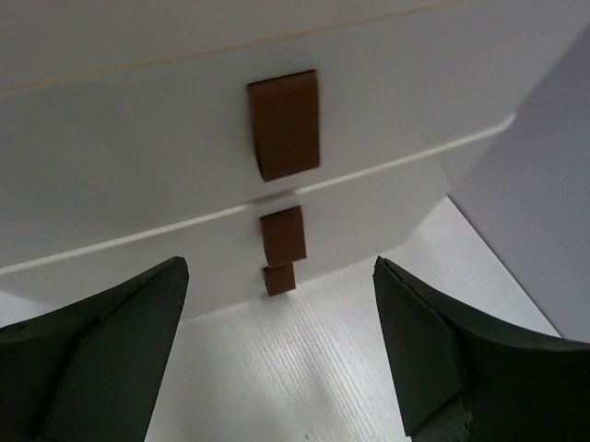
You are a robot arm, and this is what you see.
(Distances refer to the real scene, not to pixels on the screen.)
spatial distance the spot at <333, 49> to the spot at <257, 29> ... 1 in
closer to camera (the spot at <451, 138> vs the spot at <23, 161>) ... The spot at <23, 161>
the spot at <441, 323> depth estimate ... 3 in
